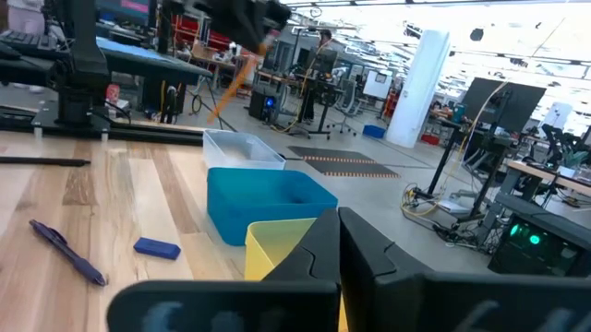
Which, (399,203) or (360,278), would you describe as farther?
(399,203)

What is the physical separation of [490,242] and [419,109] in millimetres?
2414

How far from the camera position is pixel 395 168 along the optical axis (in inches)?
151.03

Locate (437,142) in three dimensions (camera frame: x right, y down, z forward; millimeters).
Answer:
(2433, -468, 5303)

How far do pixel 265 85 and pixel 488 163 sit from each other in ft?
9.805

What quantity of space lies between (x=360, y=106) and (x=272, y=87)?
5.115 feet

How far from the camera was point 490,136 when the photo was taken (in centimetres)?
224.4

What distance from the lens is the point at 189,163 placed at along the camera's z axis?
615 mm

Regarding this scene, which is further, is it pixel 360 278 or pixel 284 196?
pixel 284 196

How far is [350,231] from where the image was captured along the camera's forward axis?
3.17 inches

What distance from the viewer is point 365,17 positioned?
474.2 centimetres

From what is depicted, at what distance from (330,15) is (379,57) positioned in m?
1.073

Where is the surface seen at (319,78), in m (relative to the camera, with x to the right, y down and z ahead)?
(0.277, -1.231, 4.108)

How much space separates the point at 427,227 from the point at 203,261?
2.357 metres

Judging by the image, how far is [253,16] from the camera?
378 mm

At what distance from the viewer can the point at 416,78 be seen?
4.211 m

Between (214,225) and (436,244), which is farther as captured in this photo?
(436,244)

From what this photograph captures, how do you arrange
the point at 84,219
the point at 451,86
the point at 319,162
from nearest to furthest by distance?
the point at 84,219 < the point at 319,162 < the point at 451,86

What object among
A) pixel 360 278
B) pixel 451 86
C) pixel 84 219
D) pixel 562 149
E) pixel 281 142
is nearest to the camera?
pixel 360 278

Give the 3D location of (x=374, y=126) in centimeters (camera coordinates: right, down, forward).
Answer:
(120.7, -68.0, 485.8)

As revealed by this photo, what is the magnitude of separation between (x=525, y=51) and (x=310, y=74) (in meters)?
2.766

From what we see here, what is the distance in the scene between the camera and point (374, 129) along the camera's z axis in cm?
490.0

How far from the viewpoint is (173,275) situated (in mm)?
332
